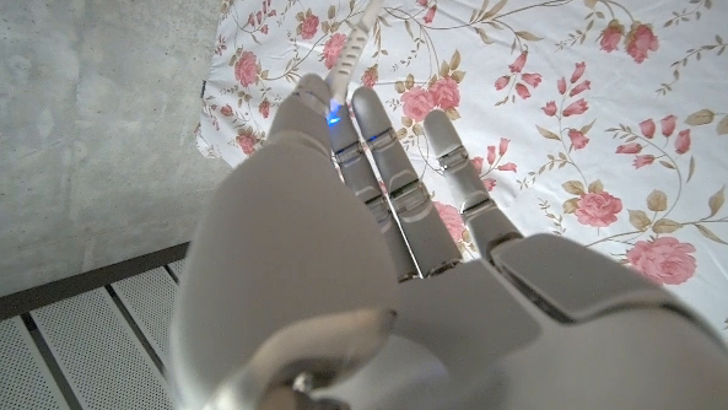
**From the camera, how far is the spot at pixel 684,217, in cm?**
33.5 cm

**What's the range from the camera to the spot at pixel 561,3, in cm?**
37.6 cm

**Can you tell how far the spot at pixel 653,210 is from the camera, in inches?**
13.7 in

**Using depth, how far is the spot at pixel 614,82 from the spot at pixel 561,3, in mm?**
122 mm

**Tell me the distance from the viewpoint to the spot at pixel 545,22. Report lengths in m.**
0.387 m

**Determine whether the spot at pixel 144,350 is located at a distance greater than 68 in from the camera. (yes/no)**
no

